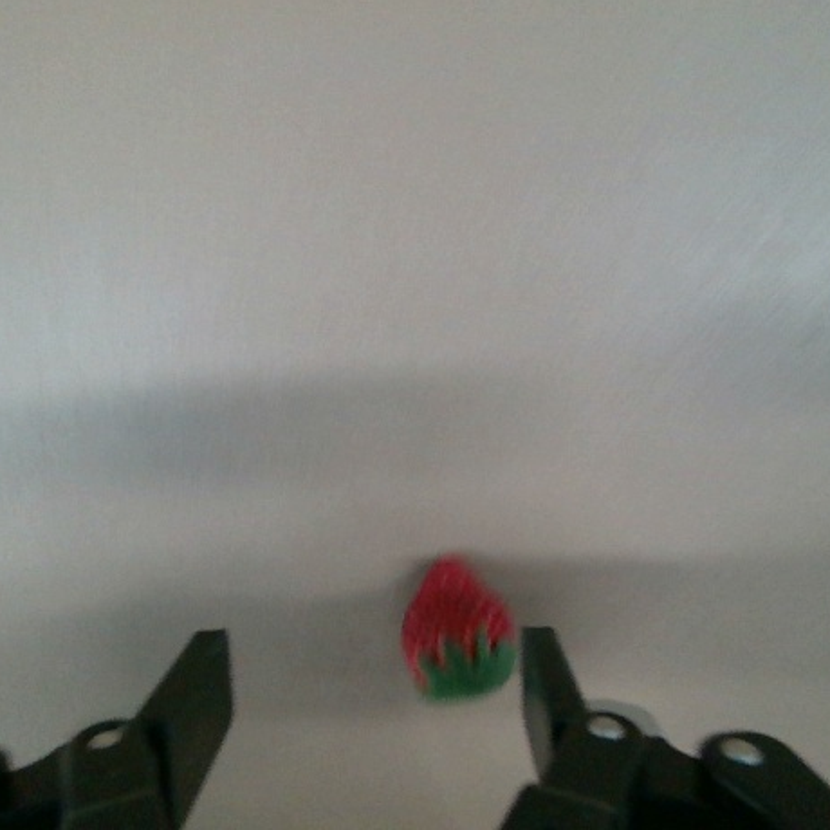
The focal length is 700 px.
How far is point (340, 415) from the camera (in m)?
0.204
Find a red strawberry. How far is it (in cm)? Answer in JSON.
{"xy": [459, 636], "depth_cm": 18.2}
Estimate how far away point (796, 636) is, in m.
0.192
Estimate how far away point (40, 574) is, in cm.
22.5
